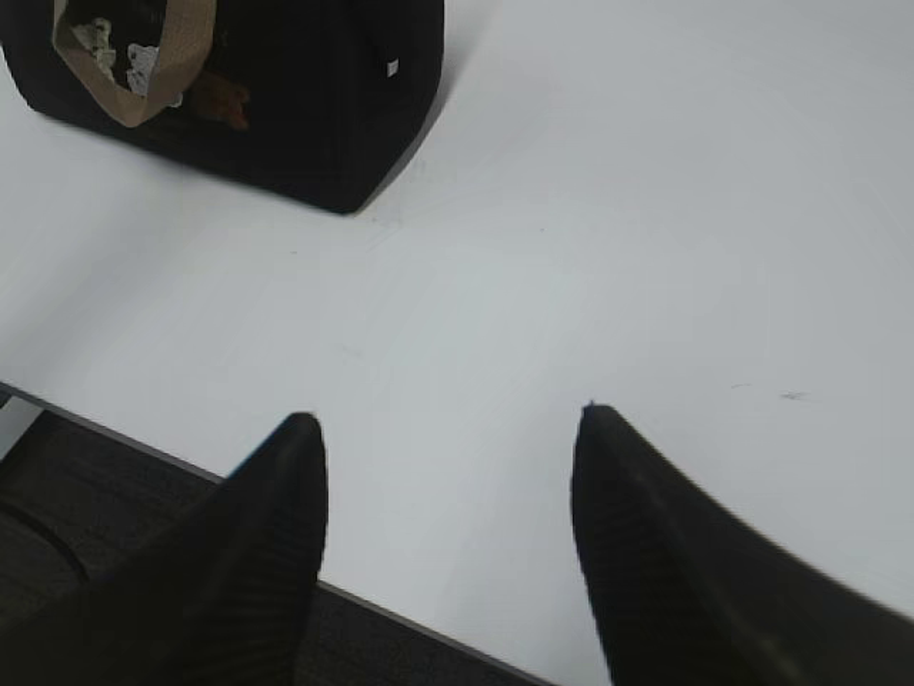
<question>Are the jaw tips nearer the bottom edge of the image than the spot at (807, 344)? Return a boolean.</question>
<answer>true</answer>
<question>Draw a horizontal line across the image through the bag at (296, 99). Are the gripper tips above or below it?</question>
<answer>below</answer>
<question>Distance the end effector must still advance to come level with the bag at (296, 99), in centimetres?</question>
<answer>~30 centimetres</answer>
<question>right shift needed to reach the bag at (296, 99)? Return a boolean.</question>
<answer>false</answer>
